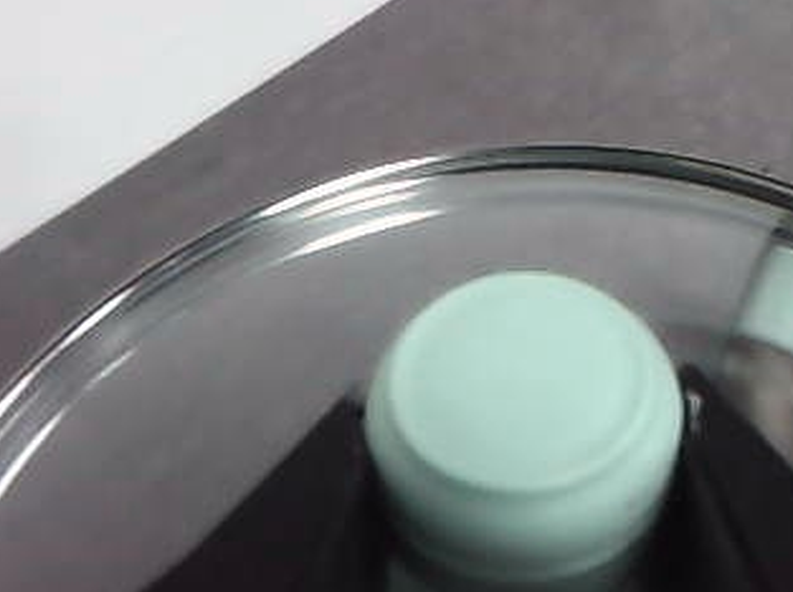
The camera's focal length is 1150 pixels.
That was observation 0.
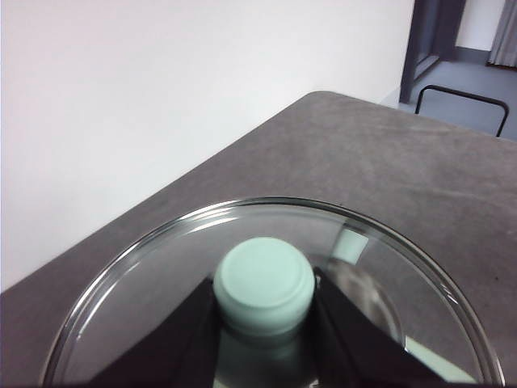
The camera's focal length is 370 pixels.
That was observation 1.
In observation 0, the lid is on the left.
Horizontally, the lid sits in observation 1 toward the left.
